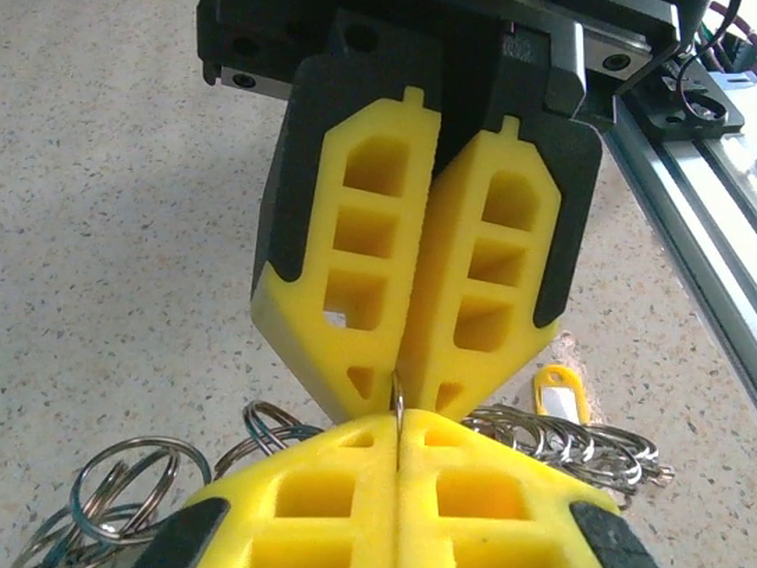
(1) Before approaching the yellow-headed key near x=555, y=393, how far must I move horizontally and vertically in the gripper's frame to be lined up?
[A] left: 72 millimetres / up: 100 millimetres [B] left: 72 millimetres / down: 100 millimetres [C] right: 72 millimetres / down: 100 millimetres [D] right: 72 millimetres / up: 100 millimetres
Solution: [C]
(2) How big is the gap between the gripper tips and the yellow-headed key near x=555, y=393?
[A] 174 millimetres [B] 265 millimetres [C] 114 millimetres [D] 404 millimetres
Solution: [A]
